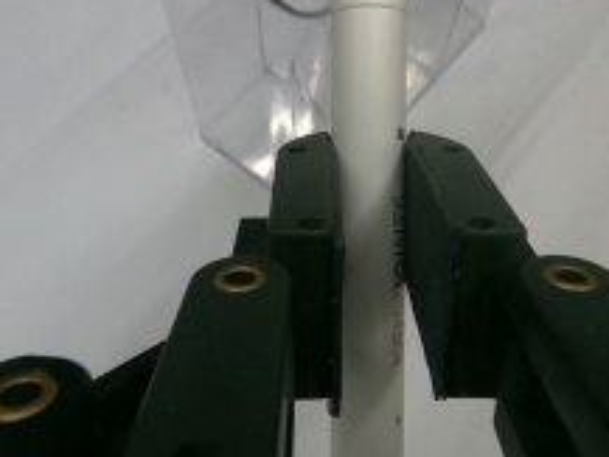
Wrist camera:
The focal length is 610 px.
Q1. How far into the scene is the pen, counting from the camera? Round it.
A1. 4 inches

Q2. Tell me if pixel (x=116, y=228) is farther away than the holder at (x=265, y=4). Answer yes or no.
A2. yes

